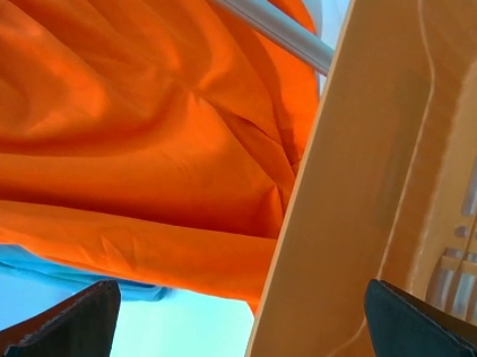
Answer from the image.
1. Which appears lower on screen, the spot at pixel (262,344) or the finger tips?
the spot at pixel (262,344)
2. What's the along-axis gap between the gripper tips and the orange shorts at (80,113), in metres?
0.199m
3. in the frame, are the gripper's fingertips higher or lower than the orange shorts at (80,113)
lower
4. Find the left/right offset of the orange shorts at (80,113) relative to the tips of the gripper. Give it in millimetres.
left 121mm
